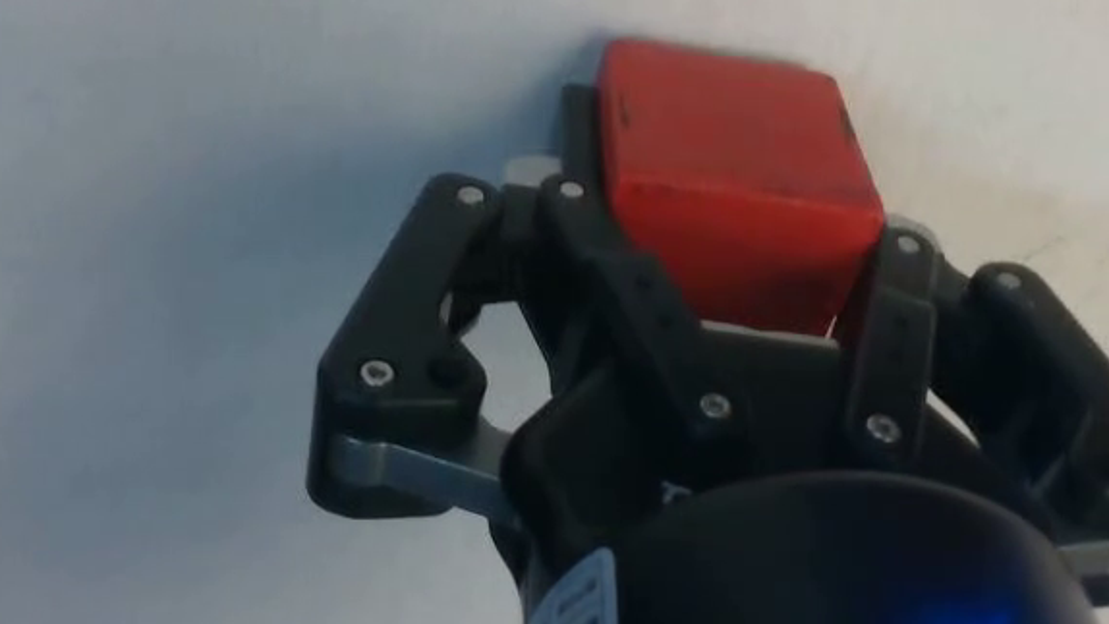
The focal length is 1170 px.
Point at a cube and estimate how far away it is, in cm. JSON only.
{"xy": [733, 178], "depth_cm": 21.4}
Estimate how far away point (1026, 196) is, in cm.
28.3
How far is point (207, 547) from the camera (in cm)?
36.7
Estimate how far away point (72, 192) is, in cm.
27.5
